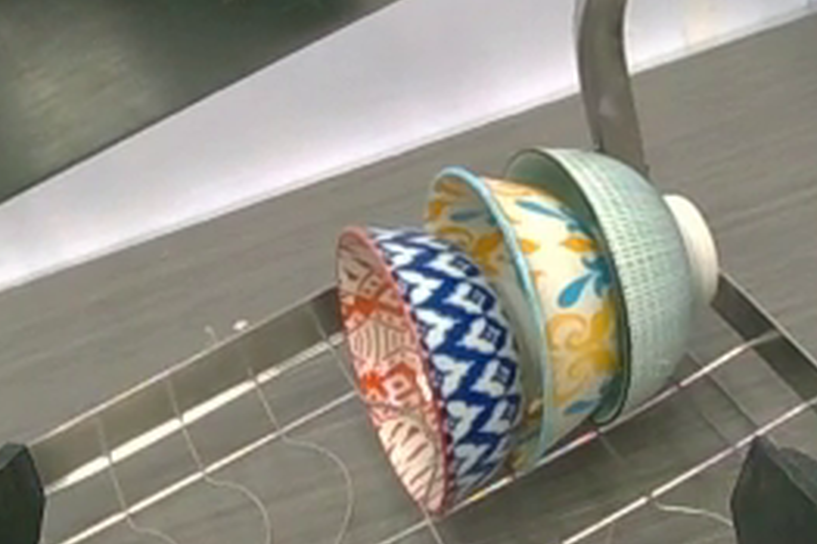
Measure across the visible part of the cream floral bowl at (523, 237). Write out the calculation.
Real span ≈ 9.6 cm
Edges: (493, 179), (581, 425)
Apparent span = sqrt((581 - 493)^2 + (425 - 179)^2) = 261 px
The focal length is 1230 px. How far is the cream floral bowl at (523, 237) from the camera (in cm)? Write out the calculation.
Distance from the camera = focal length * real span / apparent span = 1230 * 9.6 / 261 = 45.2 cm
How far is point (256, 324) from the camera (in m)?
0.662
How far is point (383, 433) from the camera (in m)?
0.529
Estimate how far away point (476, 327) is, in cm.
42.6
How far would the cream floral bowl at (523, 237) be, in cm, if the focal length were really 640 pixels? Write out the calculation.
Distance from the camera = focal length * real span / apparent span = 640 * 9.6 / 261 = 23.5 cm
